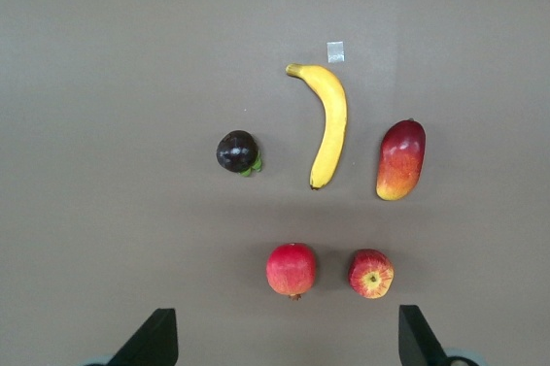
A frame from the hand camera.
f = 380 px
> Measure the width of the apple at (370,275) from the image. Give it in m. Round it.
0.07 m, roughly.
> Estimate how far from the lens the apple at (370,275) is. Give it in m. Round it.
Approximately 0.56 m.
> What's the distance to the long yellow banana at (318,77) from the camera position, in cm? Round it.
About 54 cm from the camera.
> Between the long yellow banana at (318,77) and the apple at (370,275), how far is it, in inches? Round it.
About 12 in apart.
